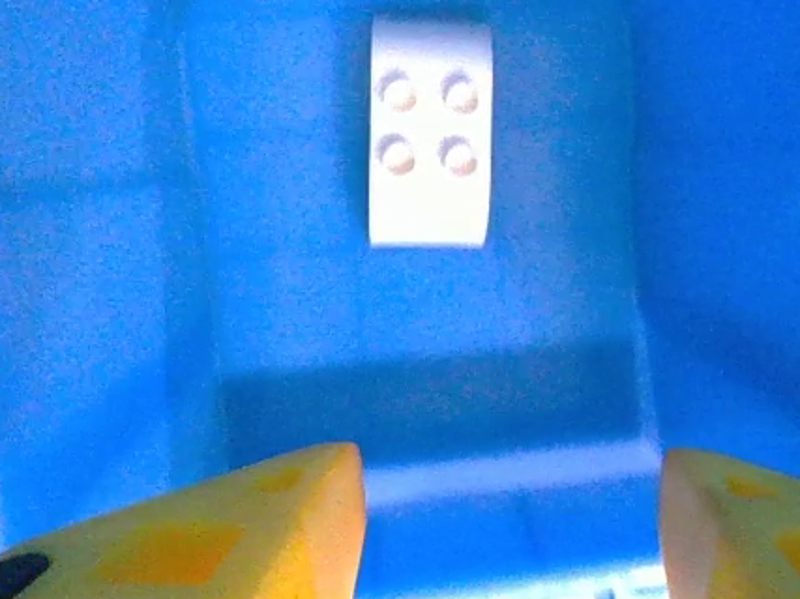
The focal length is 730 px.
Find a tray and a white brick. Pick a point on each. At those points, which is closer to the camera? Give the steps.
Tray: at (744, 51), depth ≈ 14.9 cm
White brick: at (429, 131), depth ≈ 19.0 cm
Compare the depths: 14.9 < 19.0
Closer: tray
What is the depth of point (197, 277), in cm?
19.8
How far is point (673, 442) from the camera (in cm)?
20.5
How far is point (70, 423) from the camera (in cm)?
12.4
